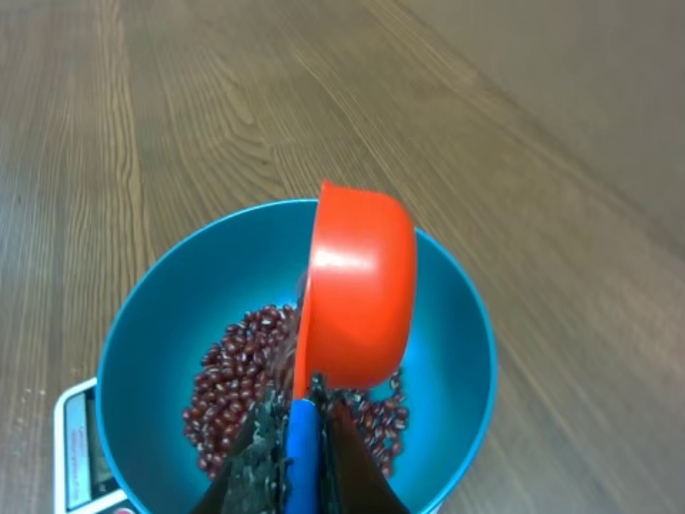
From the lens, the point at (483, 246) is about 36.0 centimeters away.
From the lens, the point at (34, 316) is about 33.3 centimeters away.
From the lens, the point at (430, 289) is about 23.4 centimeters away.
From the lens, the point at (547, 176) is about 40.6 centimeters away.
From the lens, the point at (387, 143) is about 44.5 centimeters away.
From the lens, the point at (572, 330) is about 31.1 centimeters away.
